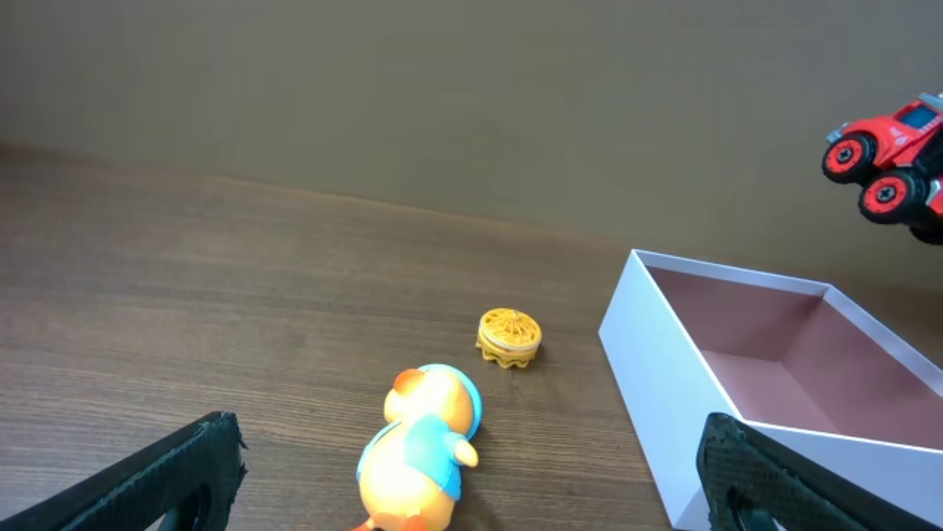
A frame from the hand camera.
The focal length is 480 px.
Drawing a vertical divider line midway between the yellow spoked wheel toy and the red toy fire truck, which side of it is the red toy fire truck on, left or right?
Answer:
Right
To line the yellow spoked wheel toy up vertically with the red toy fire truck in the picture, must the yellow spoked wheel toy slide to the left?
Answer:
No
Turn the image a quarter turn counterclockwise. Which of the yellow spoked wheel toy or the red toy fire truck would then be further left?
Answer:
The red toy fire truck
